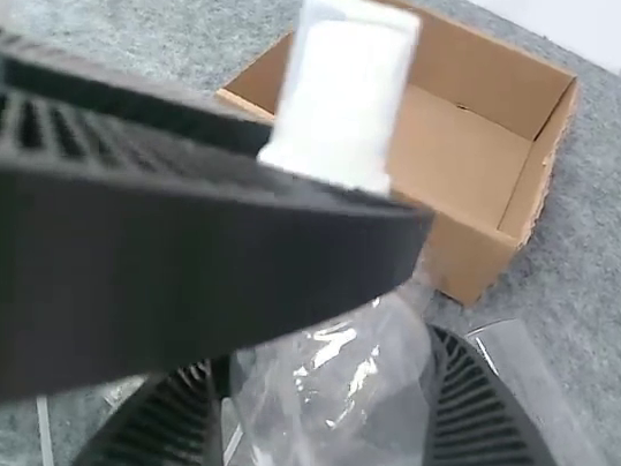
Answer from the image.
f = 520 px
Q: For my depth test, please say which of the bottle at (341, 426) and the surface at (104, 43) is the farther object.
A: The surface at (104, 43).
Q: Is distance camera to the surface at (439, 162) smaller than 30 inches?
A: Yes.
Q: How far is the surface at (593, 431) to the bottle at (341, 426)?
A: 9.2 inches.
